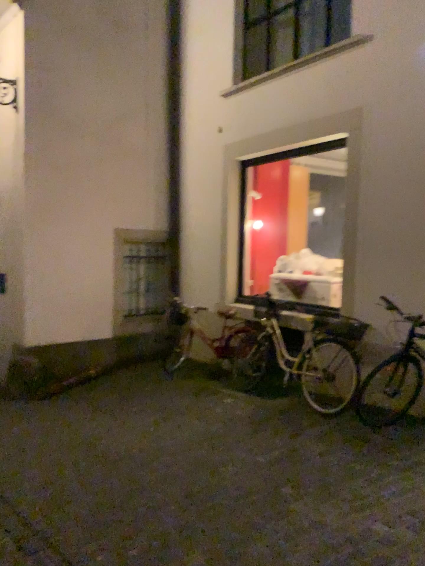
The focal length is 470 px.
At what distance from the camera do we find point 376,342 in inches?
174

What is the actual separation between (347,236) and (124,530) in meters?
3.30

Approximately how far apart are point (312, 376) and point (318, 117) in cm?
264

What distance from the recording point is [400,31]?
4.19 m

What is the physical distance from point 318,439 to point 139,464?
1435mm

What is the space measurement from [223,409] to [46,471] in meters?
1.83

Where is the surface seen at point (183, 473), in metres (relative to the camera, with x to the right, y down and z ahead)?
(-0.20, 1.39, 3.36)

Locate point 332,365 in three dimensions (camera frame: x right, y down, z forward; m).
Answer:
(1.18, 0.86, 4.64)

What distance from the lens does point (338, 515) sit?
269cm

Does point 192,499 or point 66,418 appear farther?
point 66,418

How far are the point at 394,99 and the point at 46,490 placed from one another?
424 cm

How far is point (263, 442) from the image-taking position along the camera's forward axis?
386 cm

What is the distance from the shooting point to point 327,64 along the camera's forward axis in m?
4.78

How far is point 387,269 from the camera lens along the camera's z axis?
433 centimetres

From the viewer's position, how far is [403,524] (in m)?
2.57

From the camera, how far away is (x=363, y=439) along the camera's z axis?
3762mm

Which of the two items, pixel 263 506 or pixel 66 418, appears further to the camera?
pixel 66 418

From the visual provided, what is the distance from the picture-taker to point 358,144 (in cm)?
455

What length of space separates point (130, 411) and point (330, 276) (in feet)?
8.23

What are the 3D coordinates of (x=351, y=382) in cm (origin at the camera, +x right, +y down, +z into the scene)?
(137, 103, 463)
